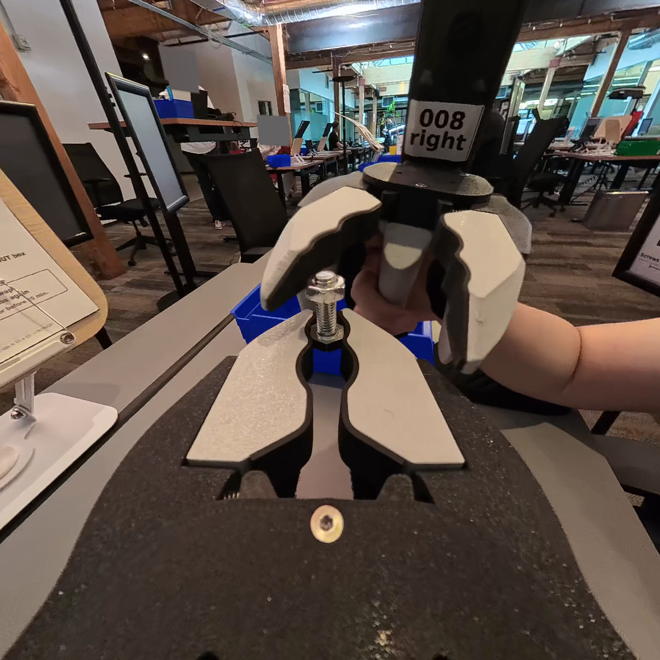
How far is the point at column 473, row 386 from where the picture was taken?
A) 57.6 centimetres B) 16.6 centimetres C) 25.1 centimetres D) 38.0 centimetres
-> D
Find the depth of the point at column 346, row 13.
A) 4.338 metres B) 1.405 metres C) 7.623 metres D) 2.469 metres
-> A
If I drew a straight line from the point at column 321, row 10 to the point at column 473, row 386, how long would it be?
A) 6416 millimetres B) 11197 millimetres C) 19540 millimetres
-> A
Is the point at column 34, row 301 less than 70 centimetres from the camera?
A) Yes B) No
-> A
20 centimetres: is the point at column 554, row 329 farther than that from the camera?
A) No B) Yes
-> B
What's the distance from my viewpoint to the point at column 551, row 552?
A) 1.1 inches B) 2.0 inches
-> B
